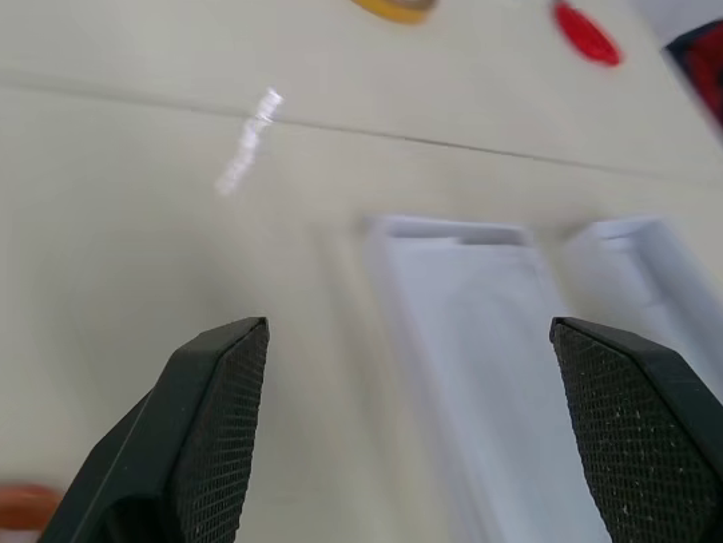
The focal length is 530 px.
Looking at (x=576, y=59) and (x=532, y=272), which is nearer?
(x=532, y=272)

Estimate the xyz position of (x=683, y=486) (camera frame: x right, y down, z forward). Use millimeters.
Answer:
(39, 26, 62)

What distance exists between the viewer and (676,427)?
0.063m

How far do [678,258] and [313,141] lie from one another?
0.257 m

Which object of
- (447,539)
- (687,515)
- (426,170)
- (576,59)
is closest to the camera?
(687,515)

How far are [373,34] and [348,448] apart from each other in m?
0.257

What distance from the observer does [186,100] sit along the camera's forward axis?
0.723ft

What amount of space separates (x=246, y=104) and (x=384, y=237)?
0.280ft

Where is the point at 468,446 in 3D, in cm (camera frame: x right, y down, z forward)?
(4.1, 6.8, 20.2)

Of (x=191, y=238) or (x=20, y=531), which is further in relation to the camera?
(x=191, y=238)

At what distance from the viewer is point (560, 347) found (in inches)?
3.84

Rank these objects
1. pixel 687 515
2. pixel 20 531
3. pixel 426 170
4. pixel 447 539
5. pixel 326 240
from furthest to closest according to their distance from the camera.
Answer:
pixel 426 170
pixel 326 240
pixel 447 539
pixel 20 531
pixel 687 515

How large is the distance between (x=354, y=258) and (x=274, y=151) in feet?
0.193

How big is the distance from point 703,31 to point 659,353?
1.042m

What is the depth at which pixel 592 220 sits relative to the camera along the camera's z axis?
353 mm

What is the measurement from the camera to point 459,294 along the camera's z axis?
0.242 metres

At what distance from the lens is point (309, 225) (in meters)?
0.220

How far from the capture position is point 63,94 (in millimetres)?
191

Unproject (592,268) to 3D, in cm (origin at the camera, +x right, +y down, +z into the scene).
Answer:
(14.0, -0.2, 31.9)

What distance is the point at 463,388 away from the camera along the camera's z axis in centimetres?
21.5

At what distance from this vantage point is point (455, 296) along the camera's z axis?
241 millimetres

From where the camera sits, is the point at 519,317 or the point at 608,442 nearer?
the point at 608,442
